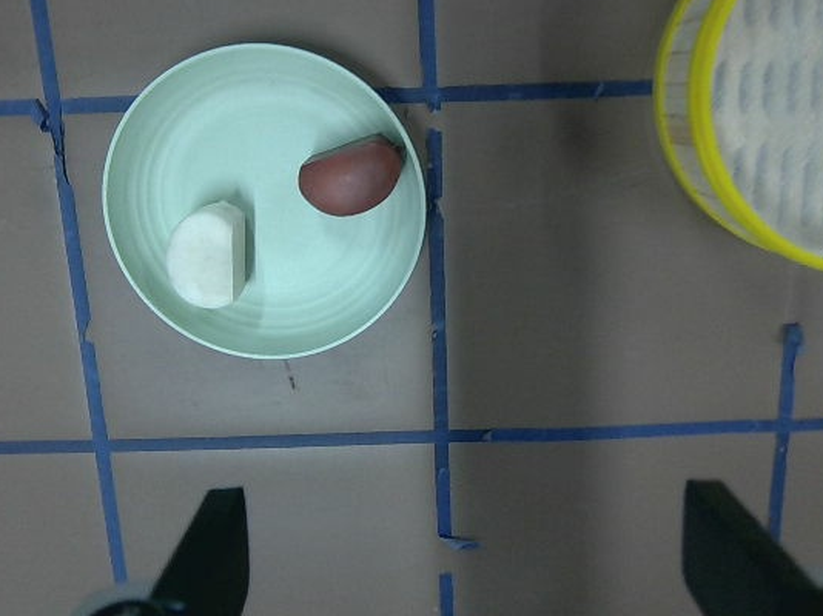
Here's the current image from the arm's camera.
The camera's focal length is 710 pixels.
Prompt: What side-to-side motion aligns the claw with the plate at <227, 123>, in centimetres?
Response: left by 13 cm

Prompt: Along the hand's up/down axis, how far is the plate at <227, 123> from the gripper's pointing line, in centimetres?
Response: up by 10 cm

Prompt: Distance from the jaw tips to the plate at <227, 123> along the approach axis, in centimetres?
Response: approx. 30 cm

